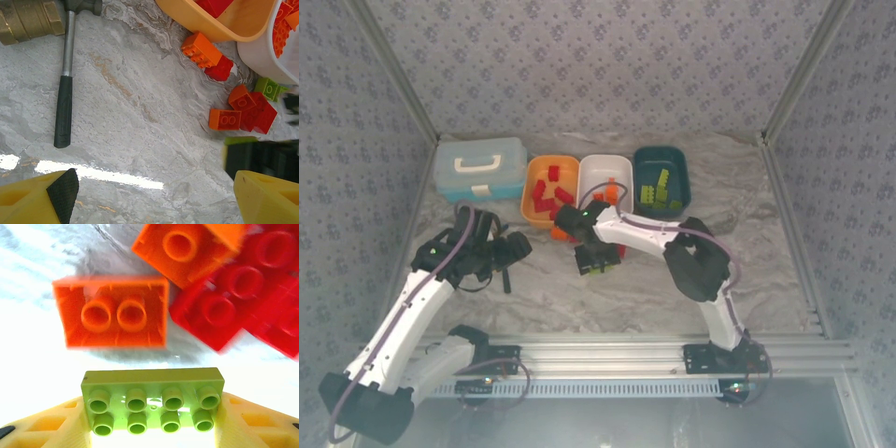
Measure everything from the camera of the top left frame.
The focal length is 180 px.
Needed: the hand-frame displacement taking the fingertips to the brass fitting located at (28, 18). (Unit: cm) 11.3cm to the left, 7.7cm up, 11.2cm forward
